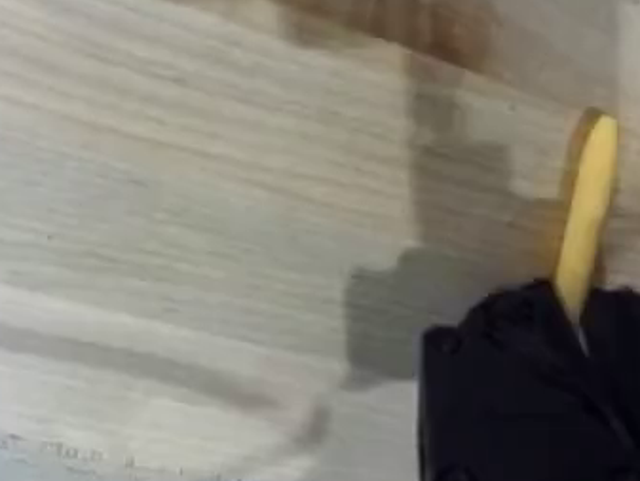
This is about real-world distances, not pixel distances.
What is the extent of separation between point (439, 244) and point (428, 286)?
0.043 ft

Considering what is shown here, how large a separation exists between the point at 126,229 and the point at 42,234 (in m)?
0.021

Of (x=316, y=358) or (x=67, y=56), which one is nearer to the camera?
(x=67, y=56)

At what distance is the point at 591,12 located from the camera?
0.176m

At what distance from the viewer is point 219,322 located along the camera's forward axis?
0.652 feet

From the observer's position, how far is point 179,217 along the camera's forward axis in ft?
0.620

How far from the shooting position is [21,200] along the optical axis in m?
0.186

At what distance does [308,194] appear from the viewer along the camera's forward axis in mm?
188

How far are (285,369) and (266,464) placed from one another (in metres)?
0.033

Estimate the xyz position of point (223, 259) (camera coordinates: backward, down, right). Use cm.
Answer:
(-19.3, 0.5, -2.6)

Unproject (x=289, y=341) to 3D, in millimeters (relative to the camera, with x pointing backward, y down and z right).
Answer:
(-202, 29, -8)

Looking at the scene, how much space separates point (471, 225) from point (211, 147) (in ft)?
0.242

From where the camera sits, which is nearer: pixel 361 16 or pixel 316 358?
pixel 361 16

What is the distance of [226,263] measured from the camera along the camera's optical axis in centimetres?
19.3

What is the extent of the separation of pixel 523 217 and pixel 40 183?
0.128m

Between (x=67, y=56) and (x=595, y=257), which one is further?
(x=595, y=257)

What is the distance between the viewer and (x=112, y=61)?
0.176 meters

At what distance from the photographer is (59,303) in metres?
0.195

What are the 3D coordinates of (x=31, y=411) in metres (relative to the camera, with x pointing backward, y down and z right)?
(-0.205, 0.048, -0.080)

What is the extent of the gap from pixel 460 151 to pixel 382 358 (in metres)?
0.066

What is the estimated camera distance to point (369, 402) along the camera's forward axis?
0.688 ft
